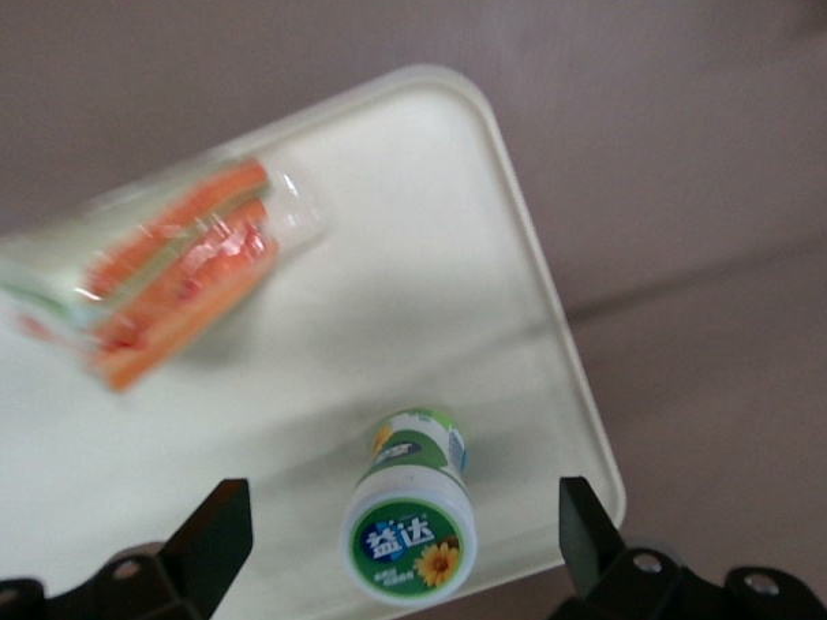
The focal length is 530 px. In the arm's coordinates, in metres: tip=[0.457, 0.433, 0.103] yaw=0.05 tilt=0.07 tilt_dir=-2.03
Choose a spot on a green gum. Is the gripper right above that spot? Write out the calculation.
Green gum: at (408, 522)
Going straight down, the gripper lands at: (432, 364)
Offset right in the image: about -0.003 m
Offset up in the image: about -0.024 m
Image right, in the arm's axes = (cos(yaw), sin(yaw)) = (cos(0.05), sin(0.05)) = (0.999, 0.050)
Image up, in the arm's axes = (-sin(yaw), cos(yaw)) = (-0.050, 0.999)
Move = offset right * image right + offset up * image up = -0.003 * (0.999, 0.050) + (-0.024) * (-0.050, 0.999) = (-0.002, -0.024) m
New position = tip + move = (0.457, 0.433) + (-0.002, -0.024) = (0.455, 0.409) m
Length of the move = sqrt((-0.002)^2 + (-0.024)^2) = 0.024 m
Lined up (within 0.02 m)? 0.024 >= 0.02, so no
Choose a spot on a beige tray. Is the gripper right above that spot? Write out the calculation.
Beige tray: at (408, 288)
Going straight down, the gripper lands at: (432, 364)
Offset right in the image: about -0.011 m
Offset up in the image: about 0.040 m
Image right, in the arm's axes = (cos(yaw), sin(yaw)) = (cos(0.05), sin(0.05)) = (0.999, 0.050)
Image up, in the arm's axes = (-sin(yaw), cos(yaw)) = (-0.050, 0.999)
Move = offset right * image right + offset up * image up = -0.011 * (0.999, 0.050) + 0.040 * (-0.050, 0.999) = (-0.013, 0.039) m
New position = tip + move = (0.457, 0.433) + (-0.013, 0.039) = (0.444, 0.472) m
Length of the move = sqrt((-0.013)^2 + 0.039^2) = 0.041 m
Lined up (within 0.02 m)? 0.041 >= 0.02, so no
